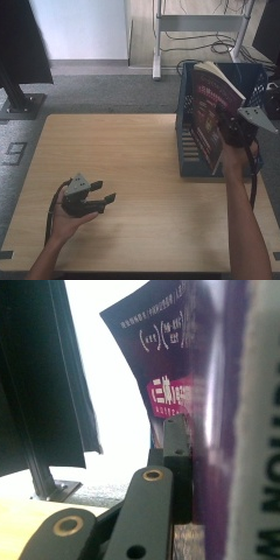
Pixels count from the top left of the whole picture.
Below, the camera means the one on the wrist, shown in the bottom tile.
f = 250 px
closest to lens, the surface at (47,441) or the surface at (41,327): The surface at (41,327).
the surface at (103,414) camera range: 200 cm.
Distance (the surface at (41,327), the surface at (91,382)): 60 cm.
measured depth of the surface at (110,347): 180 cm.
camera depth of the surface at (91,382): 193 cm.
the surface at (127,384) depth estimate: 187 cm.
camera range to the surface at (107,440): 208 cm.
